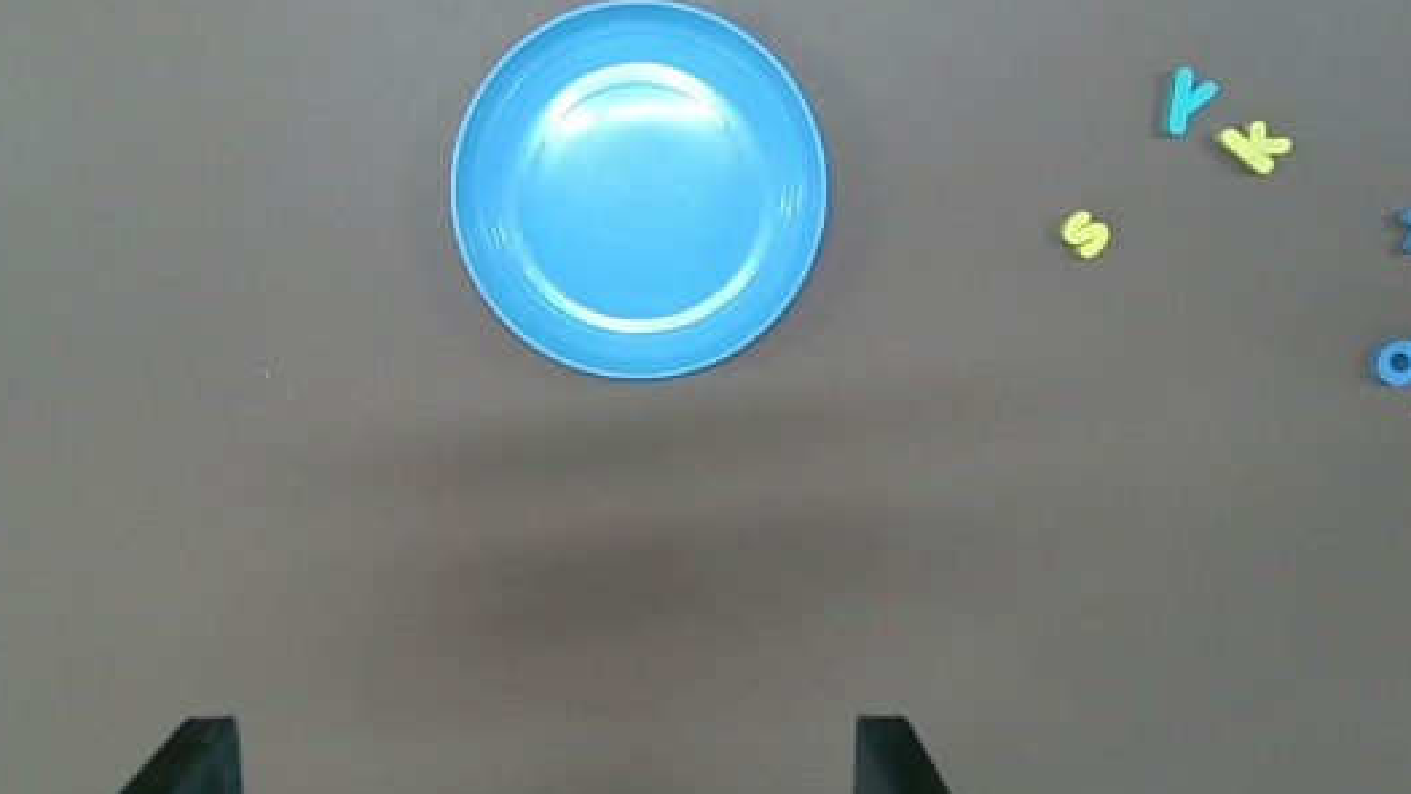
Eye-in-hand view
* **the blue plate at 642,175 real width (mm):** 194
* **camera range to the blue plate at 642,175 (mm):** 562
